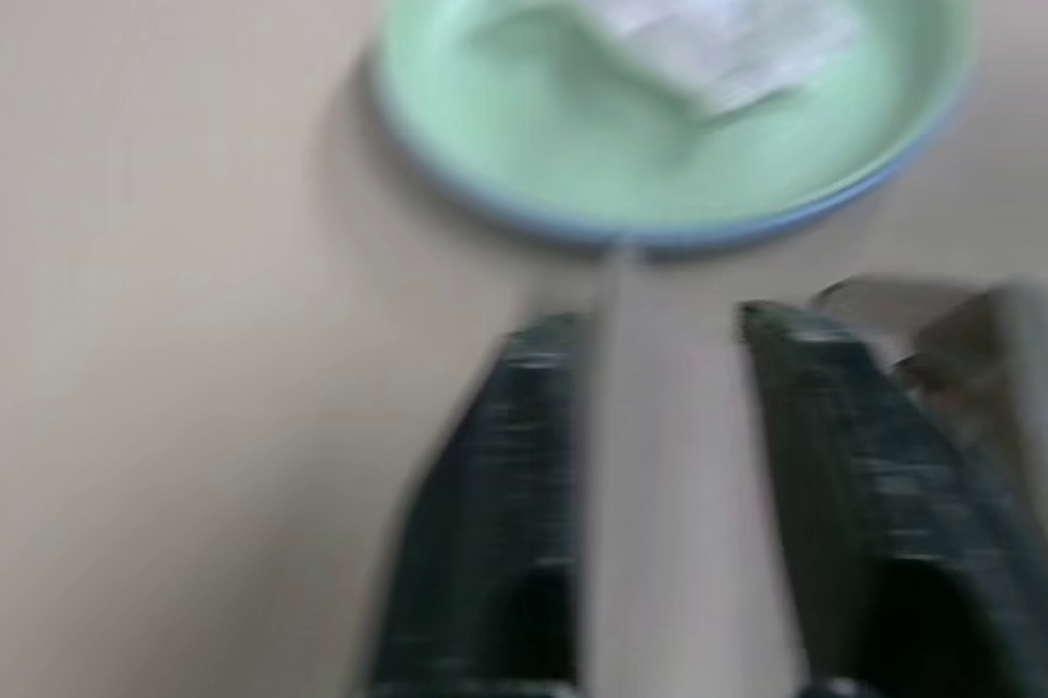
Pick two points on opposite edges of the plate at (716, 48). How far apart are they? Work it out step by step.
Real size ≈ 17.8 cm
Edge pixels: (380, 48), (969, 48)
Size in the image = 969 − 380 = 589 px
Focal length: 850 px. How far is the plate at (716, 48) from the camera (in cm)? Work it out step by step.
Depth = focal length × real size / size in the image = 850 × 17.8 / 589 = 25.7 cm
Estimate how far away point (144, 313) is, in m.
0.235
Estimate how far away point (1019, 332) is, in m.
0.183
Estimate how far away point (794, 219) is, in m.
0.218
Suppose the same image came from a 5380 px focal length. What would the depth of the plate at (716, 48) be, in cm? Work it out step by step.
Depth = focal length × real size / size in the image = 5380 × 17.8 / 589 = 162.6 cm
